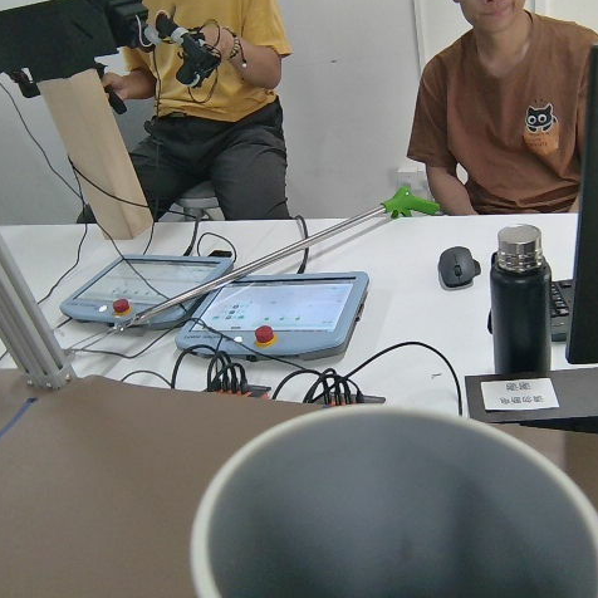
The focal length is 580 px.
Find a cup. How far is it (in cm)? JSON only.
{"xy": [354, 500], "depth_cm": 16.1}
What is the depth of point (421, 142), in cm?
155.1
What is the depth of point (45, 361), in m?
0.753
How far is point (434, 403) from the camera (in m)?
0.778
